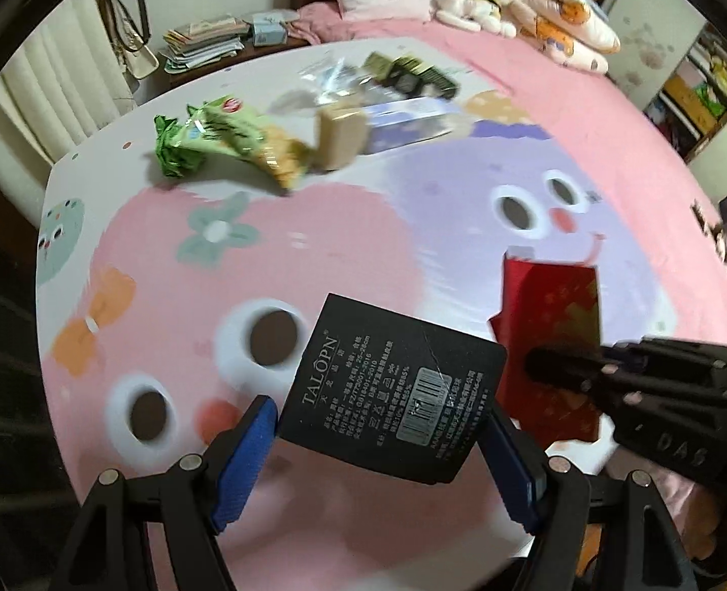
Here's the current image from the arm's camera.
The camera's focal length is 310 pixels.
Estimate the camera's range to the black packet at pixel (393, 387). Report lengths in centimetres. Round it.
10
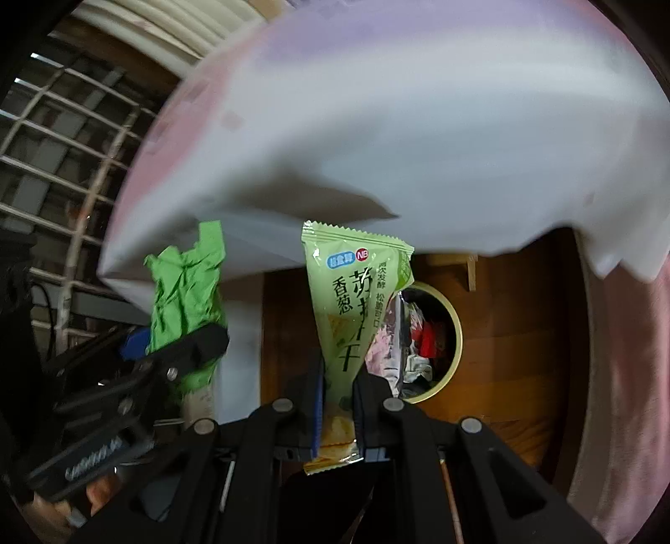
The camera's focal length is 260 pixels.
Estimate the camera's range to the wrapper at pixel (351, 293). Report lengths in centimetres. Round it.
11
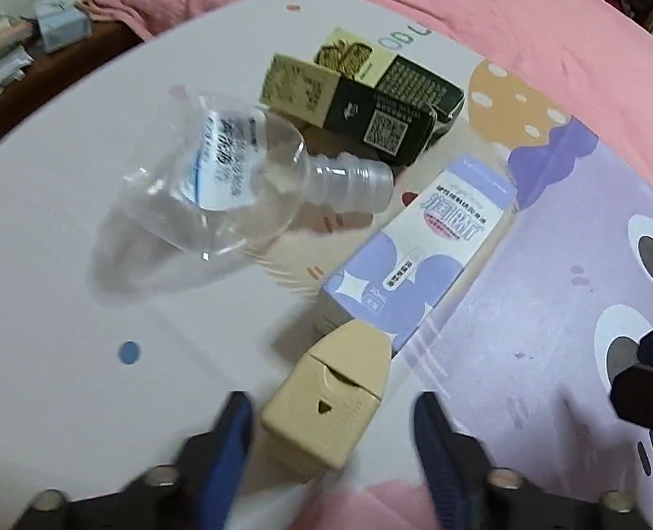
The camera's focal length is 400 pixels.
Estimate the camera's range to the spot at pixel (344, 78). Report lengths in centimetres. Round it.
17
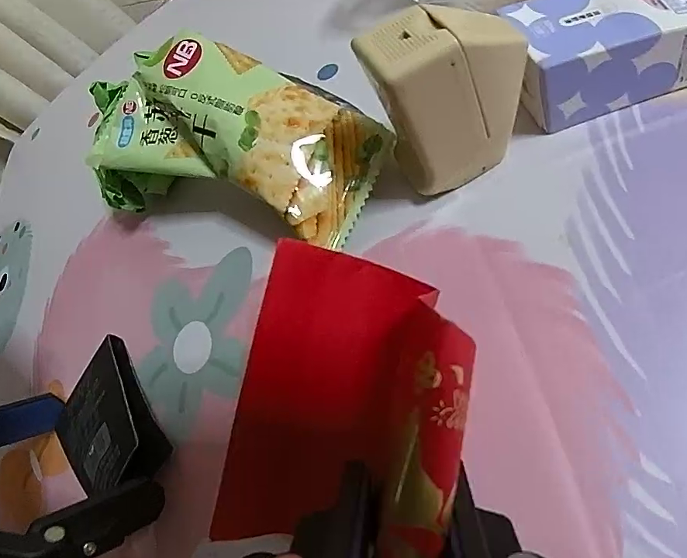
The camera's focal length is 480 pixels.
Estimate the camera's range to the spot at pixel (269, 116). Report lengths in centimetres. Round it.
16
